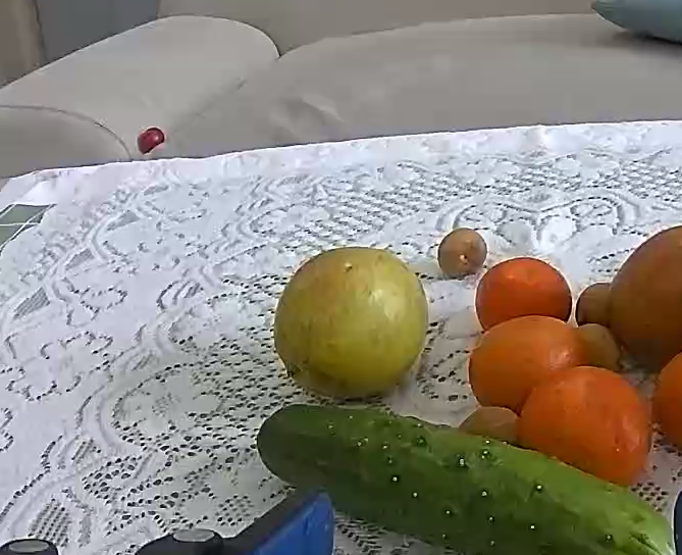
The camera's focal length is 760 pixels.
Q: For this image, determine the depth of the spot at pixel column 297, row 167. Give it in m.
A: The camera is 0.655 meters from the spot at pixel column 297, row 167.
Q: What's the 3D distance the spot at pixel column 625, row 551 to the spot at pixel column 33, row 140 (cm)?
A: 88.4 centimeters
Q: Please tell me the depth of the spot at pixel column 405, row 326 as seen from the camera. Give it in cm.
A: 31.5 centimeters from the camera.
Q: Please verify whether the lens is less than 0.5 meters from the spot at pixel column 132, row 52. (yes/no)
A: no
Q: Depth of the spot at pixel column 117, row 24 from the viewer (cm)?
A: The spot at pixel column 117, row 24 sits about 172.5 centimeters away.
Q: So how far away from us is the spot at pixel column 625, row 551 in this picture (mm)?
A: About 193 millimeters from the camera.
